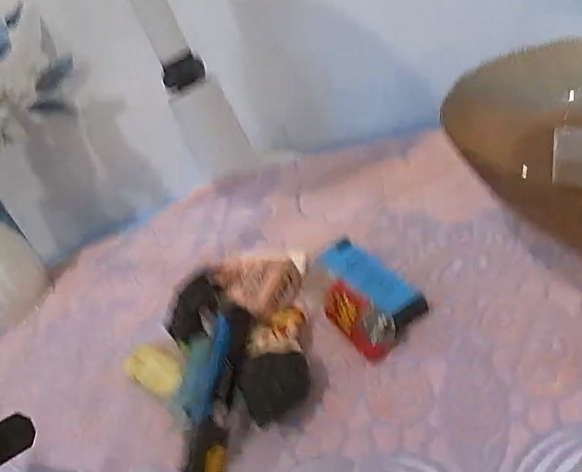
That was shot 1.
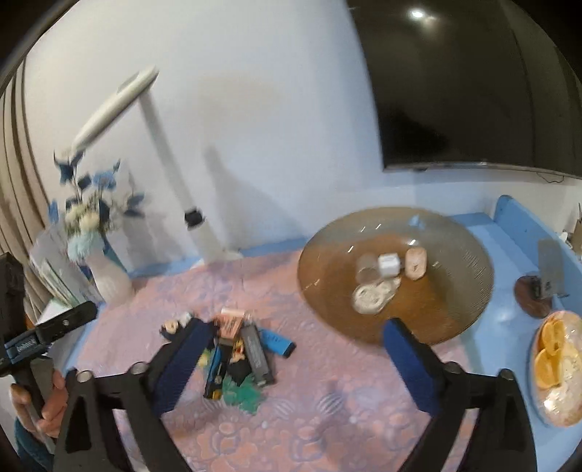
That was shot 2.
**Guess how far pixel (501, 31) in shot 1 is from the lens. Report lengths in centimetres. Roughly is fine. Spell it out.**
thirty-six centimetres

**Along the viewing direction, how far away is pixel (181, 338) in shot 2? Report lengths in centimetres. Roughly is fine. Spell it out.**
eight centimetres

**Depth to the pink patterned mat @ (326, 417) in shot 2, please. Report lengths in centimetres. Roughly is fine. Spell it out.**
twenty centimetres

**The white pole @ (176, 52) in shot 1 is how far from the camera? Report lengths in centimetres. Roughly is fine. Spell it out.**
thirty-seven centimetres

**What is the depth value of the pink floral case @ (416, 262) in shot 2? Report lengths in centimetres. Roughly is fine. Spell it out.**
thirty-two centimetres

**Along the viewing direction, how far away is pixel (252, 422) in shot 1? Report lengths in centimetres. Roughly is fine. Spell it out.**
twenty-one centimetres

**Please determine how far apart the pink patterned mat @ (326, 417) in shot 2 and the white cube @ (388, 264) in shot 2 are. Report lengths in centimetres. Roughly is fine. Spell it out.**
twenty-three centimetres

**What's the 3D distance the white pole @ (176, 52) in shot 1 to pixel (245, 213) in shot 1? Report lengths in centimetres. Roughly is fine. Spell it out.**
sixteen centimetres

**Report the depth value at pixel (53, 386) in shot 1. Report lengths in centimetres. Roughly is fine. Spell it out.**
thirty-three centimetres

